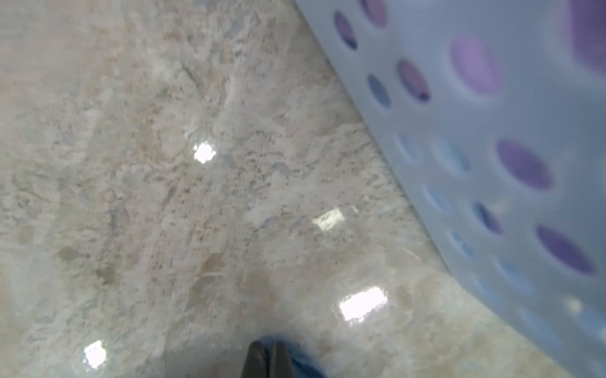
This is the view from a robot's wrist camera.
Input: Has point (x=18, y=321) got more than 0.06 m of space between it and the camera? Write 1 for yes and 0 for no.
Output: 1
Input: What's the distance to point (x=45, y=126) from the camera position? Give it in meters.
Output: Around 0.077 m.
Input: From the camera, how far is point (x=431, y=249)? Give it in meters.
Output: Around 0.104 m.
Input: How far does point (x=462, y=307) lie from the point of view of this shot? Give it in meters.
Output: Around 0.110 m.
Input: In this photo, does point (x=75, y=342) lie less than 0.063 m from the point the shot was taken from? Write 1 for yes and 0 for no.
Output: 0
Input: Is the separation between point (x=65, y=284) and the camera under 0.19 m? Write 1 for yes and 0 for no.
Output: 1
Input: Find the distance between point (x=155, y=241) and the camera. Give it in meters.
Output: Around 0.087 m.
